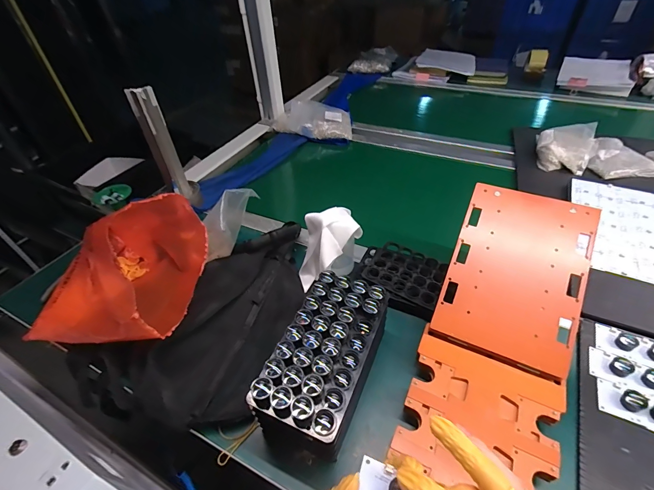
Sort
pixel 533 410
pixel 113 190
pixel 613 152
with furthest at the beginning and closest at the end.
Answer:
pixel 613 152
pixel 113 190
pixel 533 410

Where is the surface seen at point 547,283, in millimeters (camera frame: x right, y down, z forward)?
(284, 50, 418)

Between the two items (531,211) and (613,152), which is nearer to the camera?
(531,211)

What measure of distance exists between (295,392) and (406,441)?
0.135 m

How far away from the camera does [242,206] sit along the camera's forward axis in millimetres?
558

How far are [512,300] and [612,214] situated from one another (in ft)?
1.289

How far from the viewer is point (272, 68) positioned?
38.10 inches

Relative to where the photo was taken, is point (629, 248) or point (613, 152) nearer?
point (629, 248)

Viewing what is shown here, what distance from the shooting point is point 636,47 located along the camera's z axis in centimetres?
192.6

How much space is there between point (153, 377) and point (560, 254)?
54.7 cm

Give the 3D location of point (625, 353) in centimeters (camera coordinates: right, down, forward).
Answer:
(40.2, 14.6, 43.7)

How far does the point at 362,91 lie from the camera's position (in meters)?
1.339

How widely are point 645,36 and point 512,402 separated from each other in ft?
8.601

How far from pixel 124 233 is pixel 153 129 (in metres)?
0.201

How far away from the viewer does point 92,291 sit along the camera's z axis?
45.3 cm

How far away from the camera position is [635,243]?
56.8 centimetres

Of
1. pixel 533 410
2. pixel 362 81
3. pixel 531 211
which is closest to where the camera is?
pixel 533 410

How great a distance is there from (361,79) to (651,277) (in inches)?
44.94

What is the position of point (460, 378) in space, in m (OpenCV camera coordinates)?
(0.164, 0.165, 0.398)

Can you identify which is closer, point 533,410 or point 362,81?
point 533,410

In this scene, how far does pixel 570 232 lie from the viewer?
0.431 meters

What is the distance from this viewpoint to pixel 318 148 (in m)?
0.957

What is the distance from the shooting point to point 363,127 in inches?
38.42
